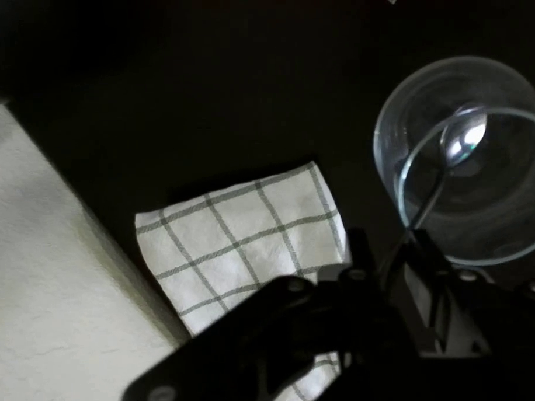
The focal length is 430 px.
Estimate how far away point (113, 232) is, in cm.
34.5
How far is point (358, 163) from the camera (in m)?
0.289
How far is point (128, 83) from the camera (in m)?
0.288
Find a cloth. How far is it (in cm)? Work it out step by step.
Position in the image: (259, 231)
Edge pixels: (156, 279), (332, 198)
Span in the image = sqrt((332 - 156)**2 + (279 - 198)**2) = 194 px
Physical span ~ 14.2 cm
Depth = focal length * physical span / span in the image = 430 * 14.2 / 194 = 31.5 cm
